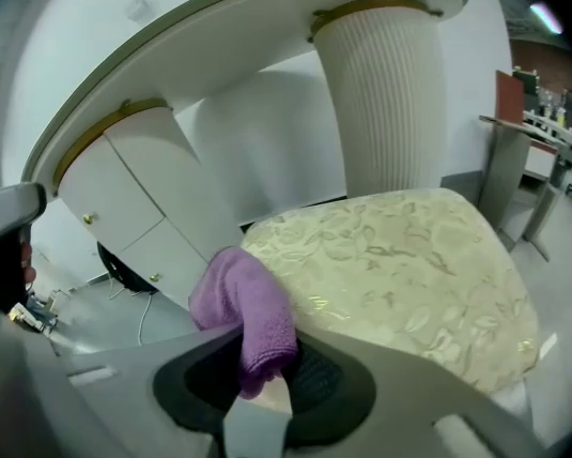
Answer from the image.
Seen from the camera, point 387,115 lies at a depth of 0.258 meters.
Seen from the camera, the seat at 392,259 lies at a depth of 0.133 meters.
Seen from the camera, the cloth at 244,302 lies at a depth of 0.098 meters.
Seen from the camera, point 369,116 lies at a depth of 0.281 meters.
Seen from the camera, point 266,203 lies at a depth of 0.846 meters.
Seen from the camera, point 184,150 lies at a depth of 0.347 meters.
